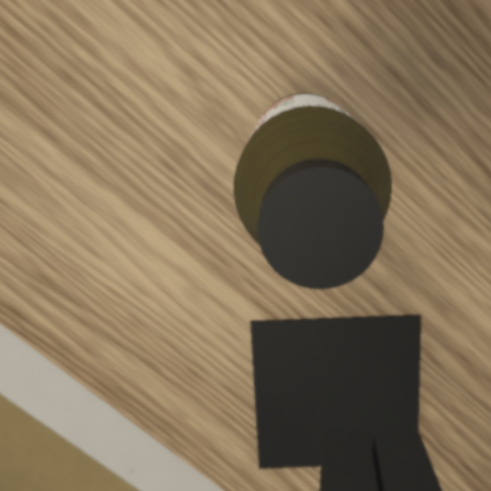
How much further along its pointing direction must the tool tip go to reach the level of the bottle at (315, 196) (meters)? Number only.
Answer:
0.030
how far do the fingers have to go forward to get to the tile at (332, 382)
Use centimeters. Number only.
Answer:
18.6
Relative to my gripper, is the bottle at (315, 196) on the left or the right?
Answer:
left
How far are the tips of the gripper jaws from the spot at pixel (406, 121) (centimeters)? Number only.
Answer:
20.0
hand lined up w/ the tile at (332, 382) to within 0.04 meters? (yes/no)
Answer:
No
